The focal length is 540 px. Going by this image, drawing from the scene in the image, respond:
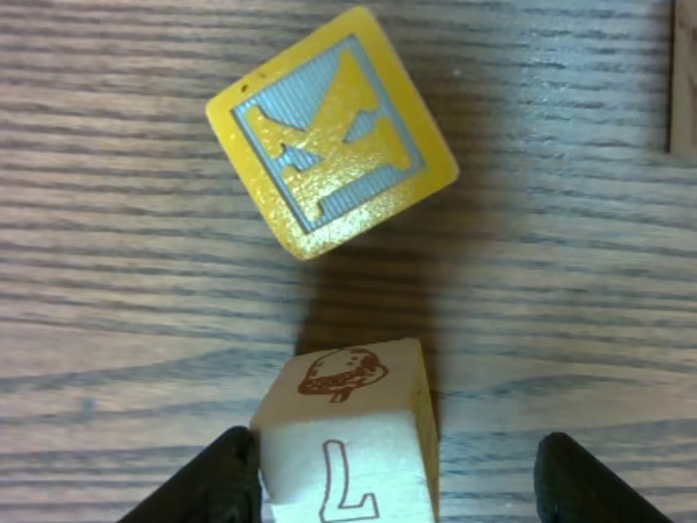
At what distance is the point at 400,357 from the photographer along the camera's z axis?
11.1cm

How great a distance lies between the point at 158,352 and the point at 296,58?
82 mm

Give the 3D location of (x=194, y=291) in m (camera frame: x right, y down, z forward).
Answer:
(-0.035, 0.007, 0.127)

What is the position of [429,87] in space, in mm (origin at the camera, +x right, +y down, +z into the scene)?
(17, -35, 107)

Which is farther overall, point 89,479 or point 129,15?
point 89,479

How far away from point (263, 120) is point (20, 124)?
0.232 ft

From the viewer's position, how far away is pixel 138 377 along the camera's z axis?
0.443 ft

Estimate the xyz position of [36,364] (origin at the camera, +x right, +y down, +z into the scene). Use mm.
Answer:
(-75, 25, 139)

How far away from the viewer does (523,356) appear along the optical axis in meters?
0.117

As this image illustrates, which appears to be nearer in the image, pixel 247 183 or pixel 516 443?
pixel 247 183

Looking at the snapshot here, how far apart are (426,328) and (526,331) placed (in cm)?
2.2

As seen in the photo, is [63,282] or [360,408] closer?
[360,408]

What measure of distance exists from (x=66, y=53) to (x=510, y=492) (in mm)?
140

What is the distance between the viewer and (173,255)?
4.94 inches

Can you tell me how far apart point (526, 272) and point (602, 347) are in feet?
0.082

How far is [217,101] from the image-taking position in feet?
0.277

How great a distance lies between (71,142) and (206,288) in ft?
0.139

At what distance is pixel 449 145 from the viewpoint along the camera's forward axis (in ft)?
0.357

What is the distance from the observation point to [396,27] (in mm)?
105

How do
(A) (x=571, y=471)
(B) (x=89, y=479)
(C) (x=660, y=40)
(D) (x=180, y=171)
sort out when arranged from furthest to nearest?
(B) (x=89, y=479) > (D) (x=180, y=171) > (C) (x=660, y=40) > (A) (x=571, y=471)

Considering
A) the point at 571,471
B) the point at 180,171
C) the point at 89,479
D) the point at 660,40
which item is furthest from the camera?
the point at 89,479

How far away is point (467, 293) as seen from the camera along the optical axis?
116mm

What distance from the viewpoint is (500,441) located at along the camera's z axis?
12.3 centimetres
